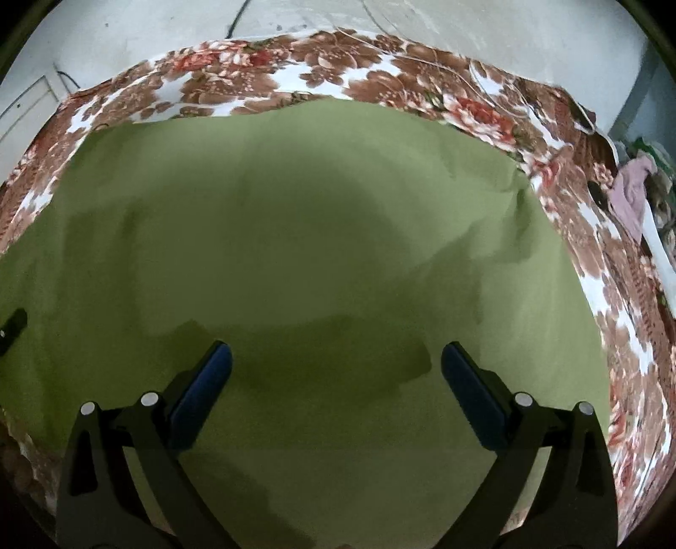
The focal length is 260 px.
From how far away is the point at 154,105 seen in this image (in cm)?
33.7

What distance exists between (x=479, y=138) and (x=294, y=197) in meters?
0.376

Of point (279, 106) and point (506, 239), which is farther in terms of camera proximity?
point (279, 106)

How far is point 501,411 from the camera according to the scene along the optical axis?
0.063 meters

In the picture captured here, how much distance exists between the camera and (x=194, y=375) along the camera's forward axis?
84 millimetres

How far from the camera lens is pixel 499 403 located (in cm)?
6.7

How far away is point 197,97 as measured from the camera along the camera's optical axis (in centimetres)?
34.8

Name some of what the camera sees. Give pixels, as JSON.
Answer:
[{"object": "floral bedspread", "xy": [612, 296]}]

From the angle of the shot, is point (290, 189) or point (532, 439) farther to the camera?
point (290, 189)

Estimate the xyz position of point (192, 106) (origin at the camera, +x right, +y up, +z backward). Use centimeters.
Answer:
(-25.3, 29.4, -33.3)

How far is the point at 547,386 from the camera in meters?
0.154

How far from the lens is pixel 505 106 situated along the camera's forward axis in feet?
1.416

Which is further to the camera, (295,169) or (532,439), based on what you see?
(295,169)

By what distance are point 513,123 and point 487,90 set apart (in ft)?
0.372

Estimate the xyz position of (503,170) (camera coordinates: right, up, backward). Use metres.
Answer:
(0.185, 0.117, -0.233)

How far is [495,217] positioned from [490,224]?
0.046 feet

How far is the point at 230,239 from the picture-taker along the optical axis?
0.172m

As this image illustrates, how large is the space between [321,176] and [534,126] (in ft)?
2.045
